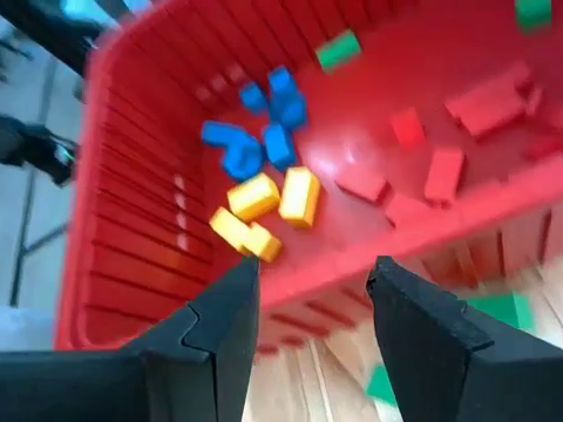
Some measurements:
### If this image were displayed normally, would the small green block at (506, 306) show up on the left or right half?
right

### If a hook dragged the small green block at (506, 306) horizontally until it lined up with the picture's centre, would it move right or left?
left

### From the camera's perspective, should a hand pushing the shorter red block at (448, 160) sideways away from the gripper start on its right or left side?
left

